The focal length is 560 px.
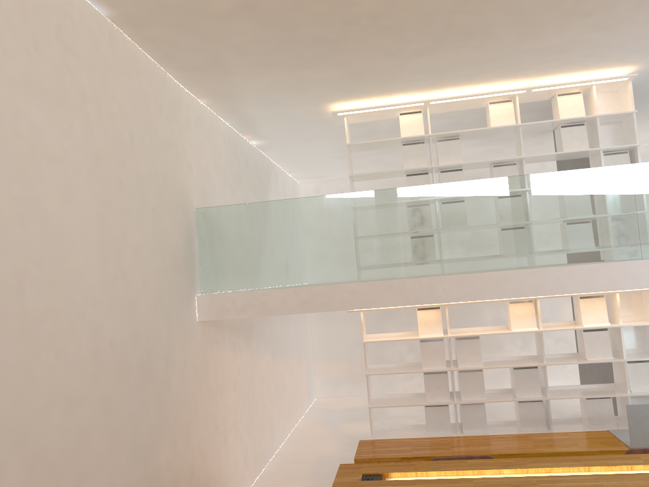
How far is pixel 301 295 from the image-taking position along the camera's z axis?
4.70 metres

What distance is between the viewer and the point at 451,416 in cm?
806

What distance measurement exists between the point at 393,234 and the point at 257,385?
276 cm

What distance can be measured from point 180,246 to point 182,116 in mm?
1172

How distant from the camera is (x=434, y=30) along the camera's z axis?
4.29 metres

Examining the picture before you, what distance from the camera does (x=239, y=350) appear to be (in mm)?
5913

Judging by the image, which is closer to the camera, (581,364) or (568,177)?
(568,177)

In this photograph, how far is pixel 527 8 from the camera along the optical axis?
160 inches

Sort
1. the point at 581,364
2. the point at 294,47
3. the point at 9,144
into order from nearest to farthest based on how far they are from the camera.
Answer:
the point at 9,144 < the point at 294,47 < the point at 581,364

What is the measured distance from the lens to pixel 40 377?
9.03 feet

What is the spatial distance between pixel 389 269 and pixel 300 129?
8.62ft

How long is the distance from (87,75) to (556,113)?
4.52 m

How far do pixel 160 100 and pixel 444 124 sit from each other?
12.4 ft

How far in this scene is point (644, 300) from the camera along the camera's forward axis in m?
5.66

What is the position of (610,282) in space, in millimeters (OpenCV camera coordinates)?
(2209, 302, 4349)

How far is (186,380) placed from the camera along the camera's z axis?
4.49 metres

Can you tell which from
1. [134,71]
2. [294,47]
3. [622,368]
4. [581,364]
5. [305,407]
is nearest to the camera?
[134,71]

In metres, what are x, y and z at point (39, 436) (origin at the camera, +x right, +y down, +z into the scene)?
(-1.37, 0.93, 2.71)

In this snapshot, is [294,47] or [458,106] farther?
[458,106]

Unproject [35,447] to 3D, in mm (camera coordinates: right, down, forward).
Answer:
(-1374, 970, 2675)

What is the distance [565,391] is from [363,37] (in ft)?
13.1

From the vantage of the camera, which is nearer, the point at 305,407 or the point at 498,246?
the point at 498,246

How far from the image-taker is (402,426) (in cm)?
601
